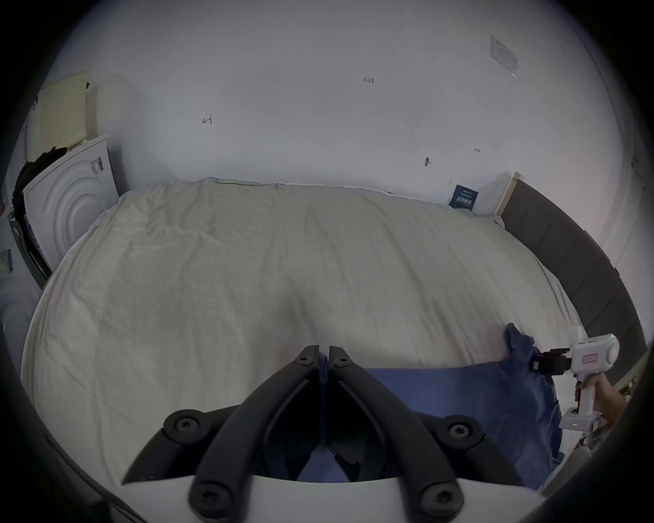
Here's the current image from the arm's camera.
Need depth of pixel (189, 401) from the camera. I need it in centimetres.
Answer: 16.0 centimetres.
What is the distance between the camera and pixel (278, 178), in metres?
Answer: 0.784 metres.
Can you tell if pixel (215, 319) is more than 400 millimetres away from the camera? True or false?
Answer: False.
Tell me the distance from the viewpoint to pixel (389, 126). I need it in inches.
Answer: 25.4 inches.
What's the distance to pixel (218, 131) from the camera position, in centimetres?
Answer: 61.2 centimetres.
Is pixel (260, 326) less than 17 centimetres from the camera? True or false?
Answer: False.
